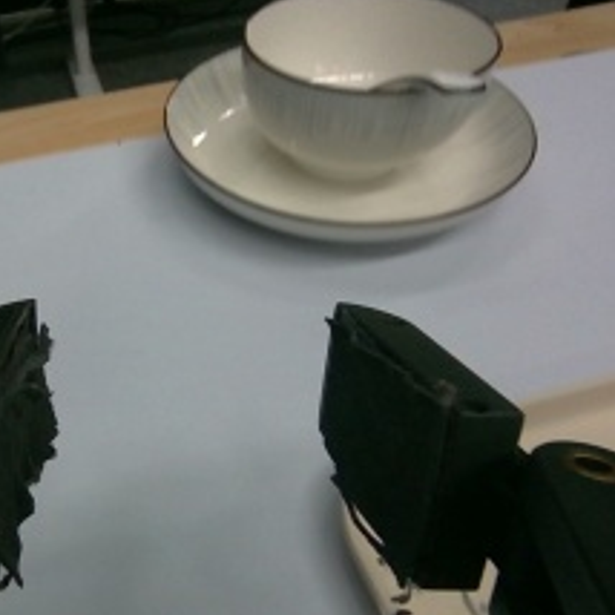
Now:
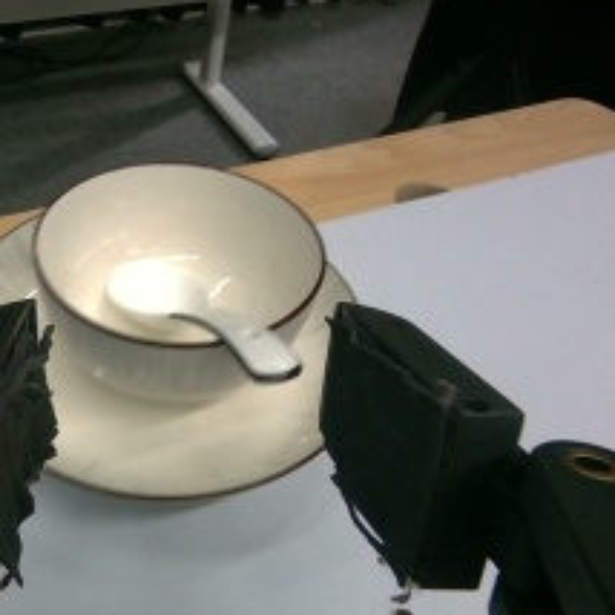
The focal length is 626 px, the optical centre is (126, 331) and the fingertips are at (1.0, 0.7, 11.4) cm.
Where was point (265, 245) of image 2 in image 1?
[441, 49]
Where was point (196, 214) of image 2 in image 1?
[376, 29]
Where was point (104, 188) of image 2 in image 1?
[295, 11]
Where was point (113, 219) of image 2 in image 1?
[302, 37]
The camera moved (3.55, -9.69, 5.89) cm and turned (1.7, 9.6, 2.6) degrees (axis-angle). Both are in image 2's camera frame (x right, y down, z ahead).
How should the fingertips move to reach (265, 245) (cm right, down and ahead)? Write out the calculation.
Match in image 1: (441, 49)
Lens distortion: small
Without the rotation = (441, 49) rotated by (-1.7, -9.6, -2.6) degrees = (304, 77)
Disparity in y = 77 − 245 = -168 px
Pixels from centre = 77 − 331 = -254 px
Depth = (focal length × move down − pixels from centre × move ahead) / disparity = (626 × (-9.69) − (-254) × 5.89) / (-168) = (-6065.94 − (-1496.06)) / (-168) = -4569.88 / (-168) = 27.2 cm
Right of the camera = (x − centre x) × depth / focal length = (265 − 126) × 27.2 / 626 = 6.0 cm
Down from the camera = (y − centre y) × depth / focal length = (245 − 331) × 27.2 / 626 = -3.7 cm
From the fingertips = (right, down, depth) − fingertips = (6.0, -3.7, 27.2) − (1.0, 0.7, 11.4) = (5.0, -4.4, 15.8) cm
Between the fingers? no
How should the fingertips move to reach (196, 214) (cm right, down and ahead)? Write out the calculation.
Match in image 1: (376, 29)
Lens distortion: small
Without the rotation = (376, 29) rotated by (-1.7, -9.6, -2.6) degrees = (246, 57)
Disparity in y = 57 − 214 = -157 px
Pixels from centre = 57 − 331 = -274 px
Depth = (focal length × move down − pixels from centre × move ahead) / disparity = (626 × (-9.69) − (-274) × 5.89) / (-157) = (-6065.94 − (-1613.86)) / (-157) = -4452.08 / (-157) = 28.4 cm
Right of the camera = (x − centre x) × depth / focal length = (196 − 126) × 28.4 / 626 = 3.2 cm
Down from the camera = (y − centre y) × depth / focal length = (214 − 331) × 28.4 / 626 = -5.3 cm
From the fingertips = (right, down, depth) − fingertips = (3.2, -5.3, 28.4) − (1.0, 0.7, 11.4) = (2.2, -6.0, 17.0) cm
Between the fingers? no
